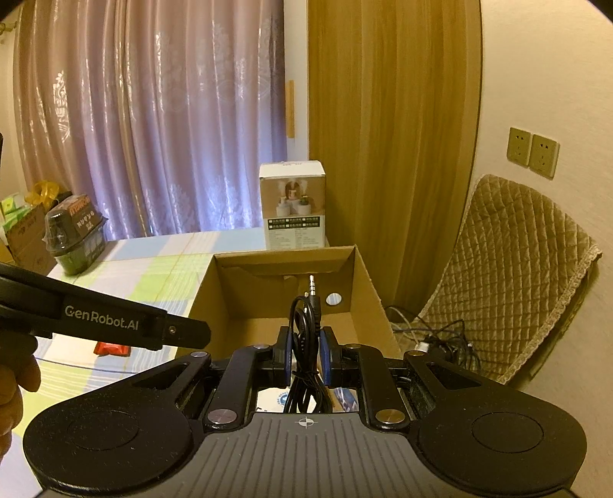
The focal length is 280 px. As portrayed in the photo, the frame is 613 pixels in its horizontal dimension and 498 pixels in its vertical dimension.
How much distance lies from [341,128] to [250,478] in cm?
71.7

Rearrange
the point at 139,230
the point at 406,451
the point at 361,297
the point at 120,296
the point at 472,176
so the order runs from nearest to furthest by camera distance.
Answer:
the point at 406,451 < the point at 361,297 < the point at 120,296 < the point at 472,176 < the point at 139,230

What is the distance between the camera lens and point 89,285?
21.51 inches

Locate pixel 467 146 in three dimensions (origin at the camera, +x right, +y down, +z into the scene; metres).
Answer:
(0.475, -0.349, 0.695)

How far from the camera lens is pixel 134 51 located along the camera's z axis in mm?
967

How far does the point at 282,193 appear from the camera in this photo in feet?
1.835

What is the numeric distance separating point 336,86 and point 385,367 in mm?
681

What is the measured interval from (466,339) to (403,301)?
0.316m

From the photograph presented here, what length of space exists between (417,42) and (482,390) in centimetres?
79.7

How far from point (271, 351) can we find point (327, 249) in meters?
0.314

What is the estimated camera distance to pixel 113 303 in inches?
3.79

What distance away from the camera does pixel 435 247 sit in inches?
34.60

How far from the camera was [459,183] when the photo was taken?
2.495ft

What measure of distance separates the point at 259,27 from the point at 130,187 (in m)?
1.111

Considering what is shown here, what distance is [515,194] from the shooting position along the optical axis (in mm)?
528

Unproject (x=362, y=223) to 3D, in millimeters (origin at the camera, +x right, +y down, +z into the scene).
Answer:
(161, -119, 795)

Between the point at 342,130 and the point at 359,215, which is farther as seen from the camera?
the point at 359,215

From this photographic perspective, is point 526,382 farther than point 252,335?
Yes

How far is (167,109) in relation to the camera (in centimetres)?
122.3

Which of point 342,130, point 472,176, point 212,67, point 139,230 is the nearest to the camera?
point 342,130

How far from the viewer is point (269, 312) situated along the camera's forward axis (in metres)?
0.466

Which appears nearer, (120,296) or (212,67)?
(120,296)

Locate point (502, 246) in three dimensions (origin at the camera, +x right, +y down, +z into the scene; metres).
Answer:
(0.481, -0.048, 0.583)
